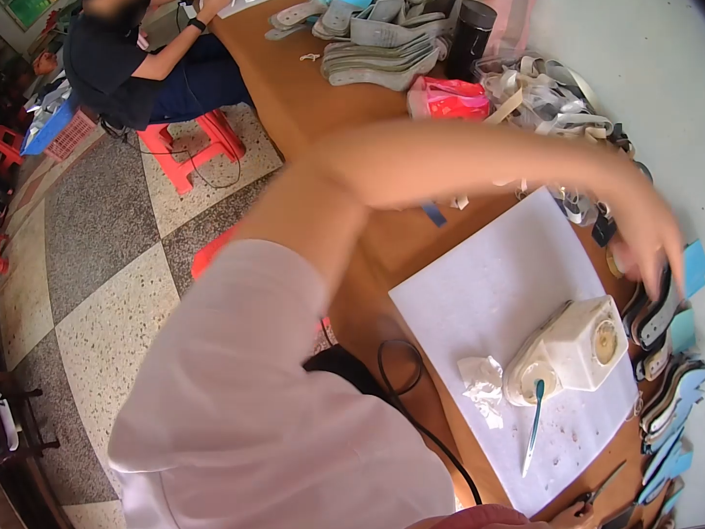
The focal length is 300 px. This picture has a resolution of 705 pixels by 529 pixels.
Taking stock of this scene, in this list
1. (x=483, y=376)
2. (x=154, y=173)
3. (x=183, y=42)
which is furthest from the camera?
(x=154, y=173)

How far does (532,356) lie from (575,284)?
6.92 inches

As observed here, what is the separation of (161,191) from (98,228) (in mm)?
463

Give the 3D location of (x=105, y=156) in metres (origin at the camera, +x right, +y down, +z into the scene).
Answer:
(-1.472, -0.685, 1.267)

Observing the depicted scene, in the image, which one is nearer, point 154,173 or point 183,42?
point 183,42

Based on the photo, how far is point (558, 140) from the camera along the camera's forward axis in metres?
0.41

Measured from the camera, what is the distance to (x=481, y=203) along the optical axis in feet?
1.52

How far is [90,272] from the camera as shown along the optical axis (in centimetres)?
111.7

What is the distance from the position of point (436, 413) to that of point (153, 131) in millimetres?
1179

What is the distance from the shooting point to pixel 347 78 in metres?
0.47

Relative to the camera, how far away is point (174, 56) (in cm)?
57.3

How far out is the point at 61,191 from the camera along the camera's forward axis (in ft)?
3.90

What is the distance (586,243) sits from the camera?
1.424 feet

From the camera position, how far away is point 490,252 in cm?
43.6

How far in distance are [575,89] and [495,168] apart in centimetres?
29.3

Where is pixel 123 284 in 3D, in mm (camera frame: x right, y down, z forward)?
(-1080, 81, 1113)

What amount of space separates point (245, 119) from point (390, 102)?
109.9 cm

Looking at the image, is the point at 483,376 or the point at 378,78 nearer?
the point at 483,376

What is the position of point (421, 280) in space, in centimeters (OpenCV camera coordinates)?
(9.9, 2.2, 42.2)

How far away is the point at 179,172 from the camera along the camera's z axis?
1.12 m

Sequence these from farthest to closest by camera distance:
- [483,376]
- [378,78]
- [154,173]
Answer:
[154,173], [378,78], [483,376]

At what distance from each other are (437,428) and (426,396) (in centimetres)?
6.4
